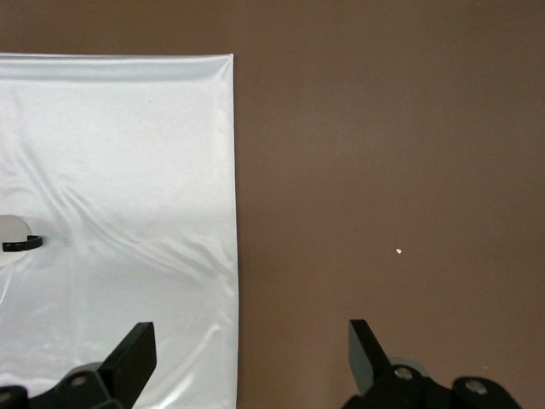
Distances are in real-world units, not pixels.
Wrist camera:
d(the point at x=416, y=175, the point at x=68, y=342) ... 72cm
camera range to the point at x=130, y=141 ... 59cm
d(the point at x=480, y=32, the point at x=523, y=146) ... 22cm
the point at x=480, y=32 distance to camera ... 57cm
